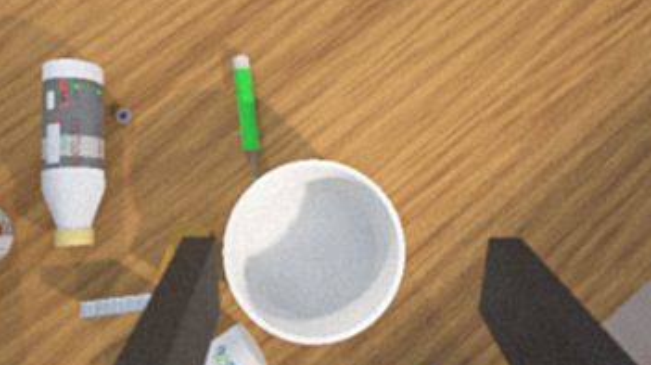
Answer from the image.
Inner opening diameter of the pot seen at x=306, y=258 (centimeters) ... 13 cm
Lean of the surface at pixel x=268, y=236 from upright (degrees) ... 90°
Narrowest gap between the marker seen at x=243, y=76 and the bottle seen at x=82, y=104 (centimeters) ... 12 cm
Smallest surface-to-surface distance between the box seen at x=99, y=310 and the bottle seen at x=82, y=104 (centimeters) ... 5 cm
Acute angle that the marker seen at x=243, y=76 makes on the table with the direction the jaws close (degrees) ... 82°
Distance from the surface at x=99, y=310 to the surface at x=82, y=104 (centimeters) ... 17 cm
